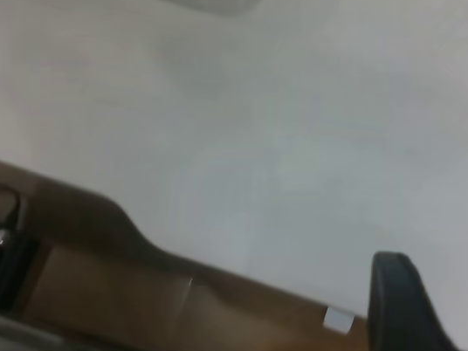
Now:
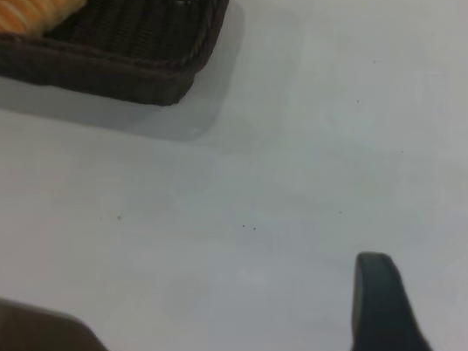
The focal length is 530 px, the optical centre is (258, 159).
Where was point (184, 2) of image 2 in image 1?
out of view
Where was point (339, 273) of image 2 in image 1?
[384, 177]
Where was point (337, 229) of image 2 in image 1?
[388, 129]
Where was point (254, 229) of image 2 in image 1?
[297, 122]
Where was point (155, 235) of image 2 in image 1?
[192, 121]
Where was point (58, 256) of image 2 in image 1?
[92, 135]
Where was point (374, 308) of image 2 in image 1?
on the gripper
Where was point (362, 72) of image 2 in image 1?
out of view
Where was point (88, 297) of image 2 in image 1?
[123, 180]
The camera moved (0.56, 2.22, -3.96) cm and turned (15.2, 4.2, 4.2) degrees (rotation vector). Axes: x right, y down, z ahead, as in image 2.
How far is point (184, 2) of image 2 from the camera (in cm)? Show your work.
Same point in image 1: out of view, so can't triangulate
Estimated depth: about 59.4 cm
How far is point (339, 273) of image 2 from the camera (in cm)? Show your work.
Same point in image 1: (384, 177)
Lens distortion: small
With the camera's turn undone = (384, 177) rotated by (-15.2, -4.2, -4.2) degrees = (354, 313)
Shift in y = 313 - 273 = 40 px
Pixels from centre = 313 - 159 = 154 px
Depth = (focal length * move down - pixels from centre * move ahead) / shift = (530 * 2.22 - 154 * (-3.96)) / 40 = (1176.6 - (-609.84)) / 40 = 1786.44 / 40 = 44.7 cm
